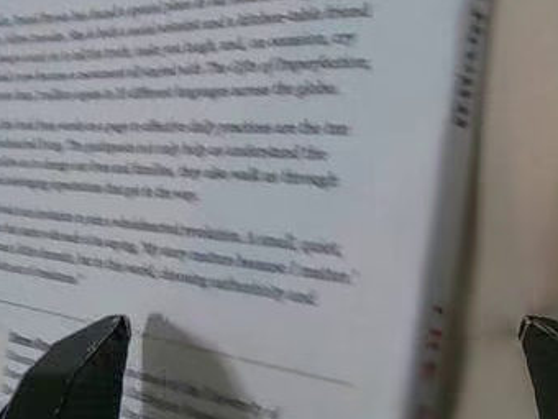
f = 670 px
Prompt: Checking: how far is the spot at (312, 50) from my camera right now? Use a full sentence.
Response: The depth of the spot at (312, 50) is 11.2 centimeters.

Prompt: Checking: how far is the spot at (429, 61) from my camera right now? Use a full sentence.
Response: The depth of the spot at (429, 61) is 10.3 centimeters.

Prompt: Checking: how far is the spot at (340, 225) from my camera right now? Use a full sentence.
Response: The depth of the spot at (340, 225) is 10.5 centimeters.

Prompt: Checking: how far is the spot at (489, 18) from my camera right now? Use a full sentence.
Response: The depth of the spot at (489, 18) is 10.6 centimeters.

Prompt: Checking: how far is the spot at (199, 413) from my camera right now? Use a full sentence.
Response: The depth of the spot at (199, 413) is 11.3 centimeters.

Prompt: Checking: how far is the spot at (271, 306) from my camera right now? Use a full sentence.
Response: The depth of the spot at (271, 306) is 10.9 centimeters.

